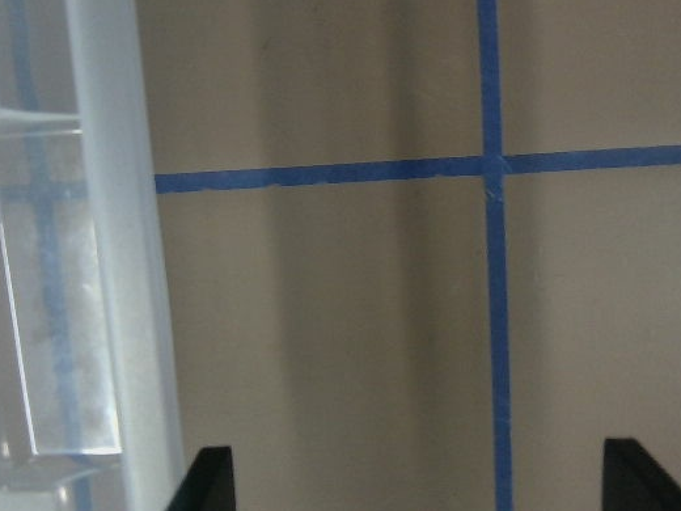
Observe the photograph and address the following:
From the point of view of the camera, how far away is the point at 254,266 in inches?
12.98

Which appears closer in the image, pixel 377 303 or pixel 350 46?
pixel 350 46

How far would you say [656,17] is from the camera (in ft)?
0.975

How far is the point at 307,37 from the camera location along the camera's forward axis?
1.009 ft

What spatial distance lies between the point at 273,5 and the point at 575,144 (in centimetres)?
17.1

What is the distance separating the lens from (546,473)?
342 mm

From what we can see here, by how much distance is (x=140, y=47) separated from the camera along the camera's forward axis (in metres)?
0.312

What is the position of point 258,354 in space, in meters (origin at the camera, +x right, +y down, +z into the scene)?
(-0.045, 0.054, 0.338)

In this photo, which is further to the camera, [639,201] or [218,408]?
[218,408]

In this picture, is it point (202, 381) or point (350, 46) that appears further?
point (202, 381)

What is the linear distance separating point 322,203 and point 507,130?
0.104 m

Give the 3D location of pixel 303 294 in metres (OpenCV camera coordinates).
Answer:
(-0.020, 0.021, 0.331)

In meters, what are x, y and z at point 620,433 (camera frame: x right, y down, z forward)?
(0.156, 0.099, 0.336)

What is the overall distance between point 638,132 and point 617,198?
0.035m

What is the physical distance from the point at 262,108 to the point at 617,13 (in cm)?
18.7

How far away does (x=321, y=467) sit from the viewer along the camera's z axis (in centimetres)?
34.8

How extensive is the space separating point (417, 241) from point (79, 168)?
0.595 ft

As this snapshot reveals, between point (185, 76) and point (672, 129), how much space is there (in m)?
0.253

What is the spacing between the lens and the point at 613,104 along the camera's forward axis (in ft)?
1.003

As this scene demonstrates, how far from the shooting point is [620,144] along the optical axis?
12.17 inches

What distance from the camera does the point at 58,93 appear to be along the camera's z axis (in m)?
0.318
